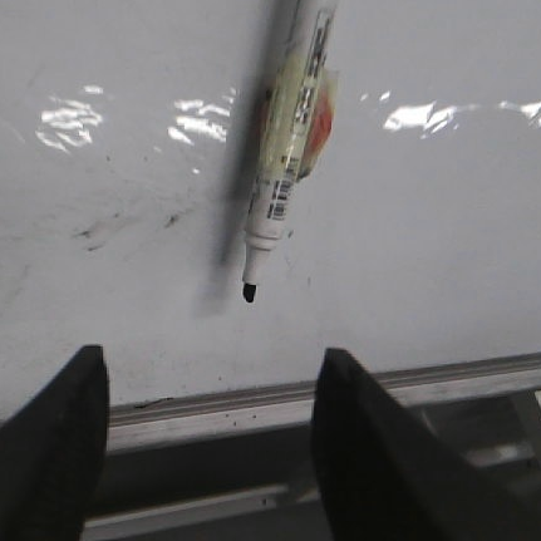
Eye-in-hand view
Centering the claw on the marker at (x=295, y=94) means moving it 2.9 cm to the right and 3.6 cm up.
